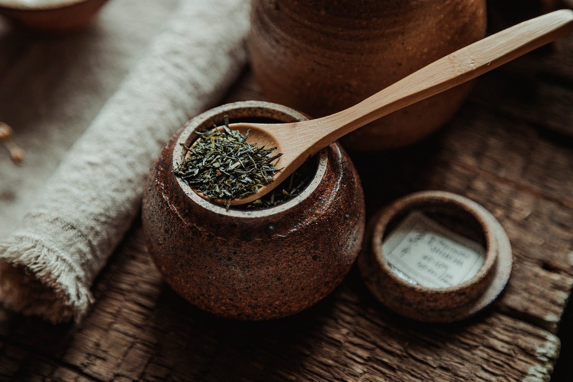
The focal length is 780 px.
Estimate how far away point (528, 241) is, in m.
0.36
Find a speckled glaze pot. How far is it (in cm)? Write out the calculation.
Location: (254, 238)
Edge pixels: (144, 228), (361, 235)
Size in the image = sqrt((361 - 144)^2 + (235 - 228)^2) = 217 px
Real size: about 8.2 cm
Depth = focal length * real size / size in the image = 780 * 8.2 / 217 = 29.5 cm
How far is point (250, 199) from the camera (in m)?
0.29
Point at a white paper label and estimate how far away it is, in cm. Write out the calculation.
Location: (431, 253)
Edge pixels: (384, 240), (481, 267)
Size in the image = sqrt((481 - 384)^2 + (267 - 240)^2) = 101 px
Real size: about 4.5 cm
Depth = focal length * real size / size in the image = 780 * 4.5 / 101 = 34.8 cm
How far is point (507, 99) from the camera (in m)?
0.41
